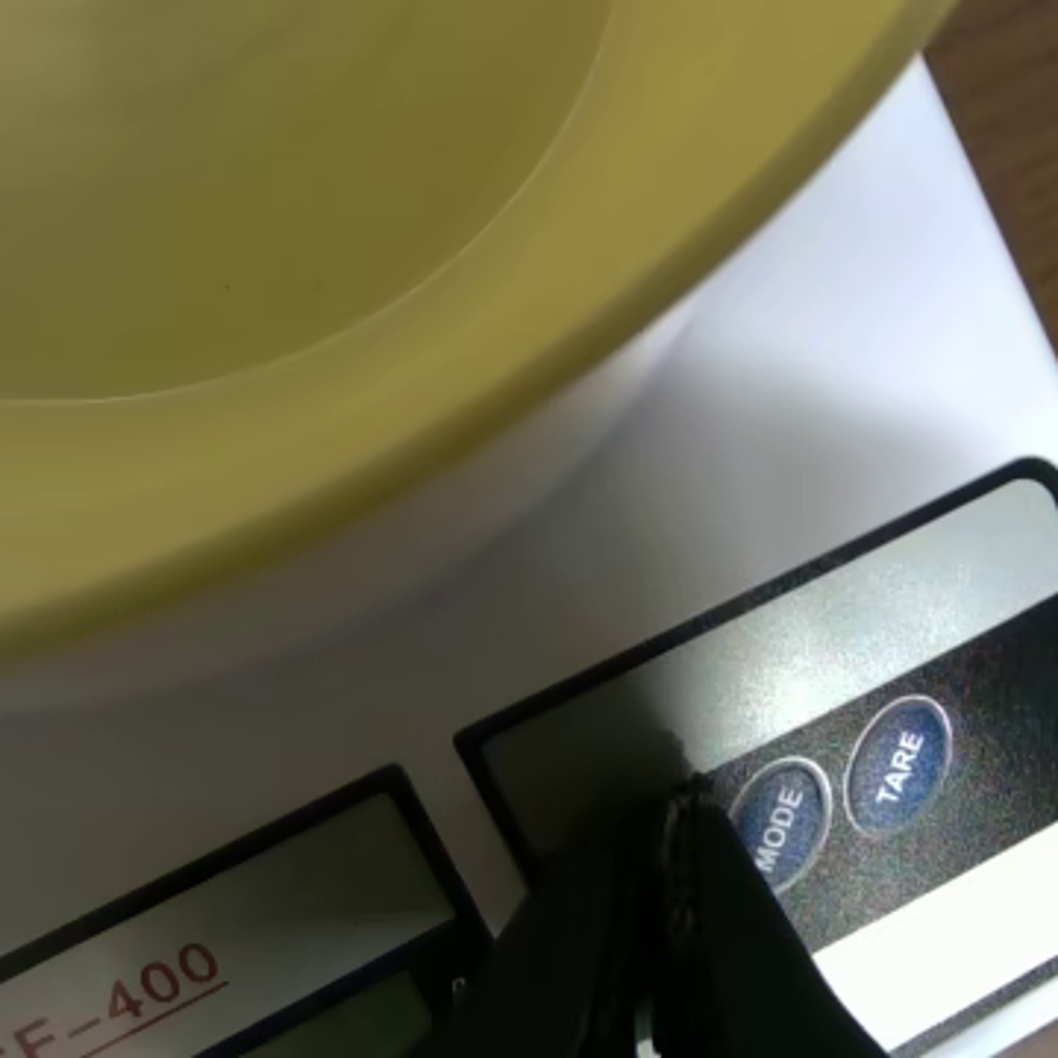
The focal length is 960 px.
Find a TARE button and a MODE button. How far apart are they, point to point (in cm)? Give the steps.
TARE button: pixel (900, 771), depth ≈ 10.0 cm
MODE button: pixel (783, 815), depth ≈ 9.8 cm
Difference across the image ≈ 1.3 cm
Depth difference = 10.0 - 9.8 = 0.2 cm
Total distance = √(difference across the image² + depth difference²) = √(1.3² + 0.2²) = 1.3 cm
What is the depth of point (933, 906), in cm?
10.2
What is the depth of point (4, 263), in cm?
7.5
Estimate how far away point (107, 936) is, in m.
0.09
